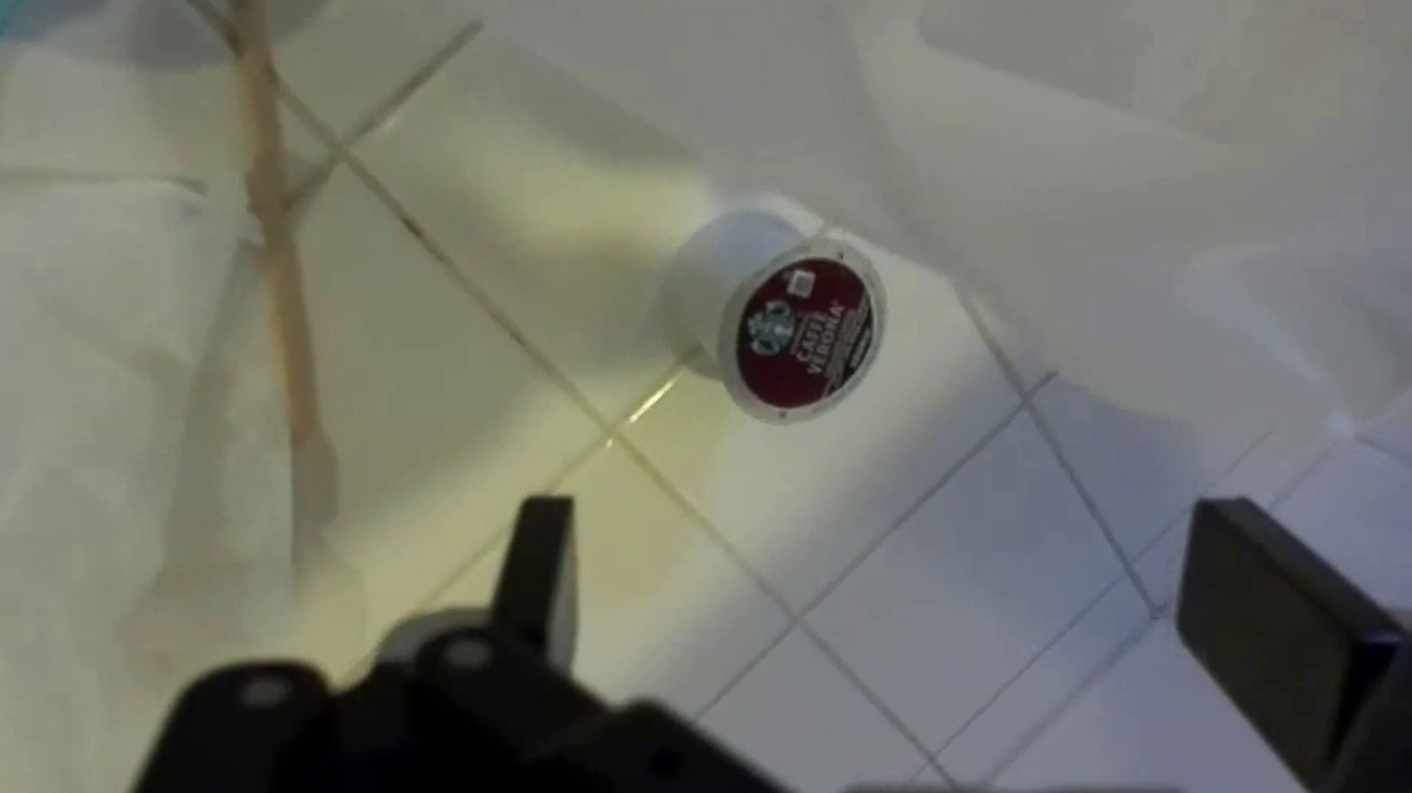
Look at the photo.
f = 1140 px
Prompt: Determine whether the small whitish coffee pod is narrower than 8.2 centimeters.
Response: Yes.

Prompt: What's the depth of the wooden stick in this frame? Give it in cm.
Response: 27.9 centimeters.

